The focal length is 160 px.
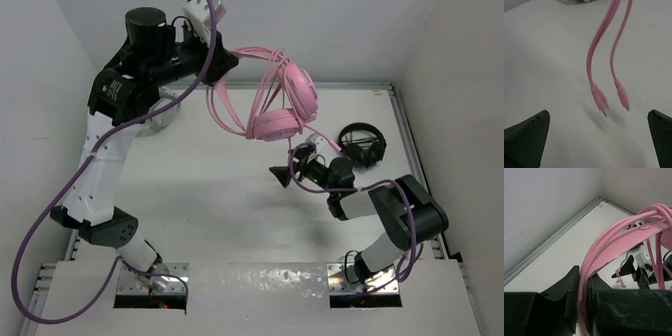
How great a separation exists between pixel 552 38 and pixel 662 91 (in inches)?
12.53

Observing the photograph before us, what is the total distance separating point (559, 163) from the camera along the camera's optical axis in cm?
24.1

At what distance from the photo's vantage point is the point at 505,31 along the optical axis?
21.08 inches

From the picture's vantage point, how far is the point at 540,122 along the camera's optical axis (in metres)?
0.127

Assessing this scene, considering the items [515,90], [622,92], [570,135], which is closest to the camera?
[570,135]

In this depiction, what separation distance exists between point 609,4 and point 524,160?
52.0cm

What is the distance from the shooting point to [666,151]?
0.341 ft

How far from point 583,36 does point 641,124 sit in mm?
279

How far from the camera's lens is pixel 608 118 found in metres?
0.270

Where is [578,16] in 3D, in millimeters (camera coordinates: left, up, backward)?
(27, 204, -502)

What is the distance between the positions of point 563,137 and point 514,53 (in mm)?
291

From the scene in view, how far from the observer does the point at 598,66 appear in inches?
13.82

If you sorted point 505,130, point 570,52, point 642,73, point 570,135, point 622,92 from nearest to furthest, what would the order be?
point 505,130
point 570,135
point 622,92
point 642,73
point 570,52

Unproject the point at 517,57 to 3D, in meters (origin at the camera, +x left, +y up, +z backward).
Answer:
(0.179, 0.068, -0.433)

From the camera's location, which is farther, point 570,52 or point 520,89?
point 570,52

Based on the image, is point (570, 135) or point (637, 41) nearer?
point (570, 135)

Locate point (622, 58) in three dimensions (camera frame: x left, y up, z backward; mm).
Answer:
(-75, 55, -351)

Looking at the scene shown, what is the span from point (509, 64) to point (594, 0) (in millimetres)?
336

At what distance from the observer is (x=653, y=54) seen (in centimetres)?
33.8

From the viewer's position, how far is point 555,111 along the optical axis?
0.302 metres

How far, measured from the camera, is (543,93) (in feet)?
1.105

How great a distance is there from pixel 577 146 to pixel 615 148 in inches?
2.33
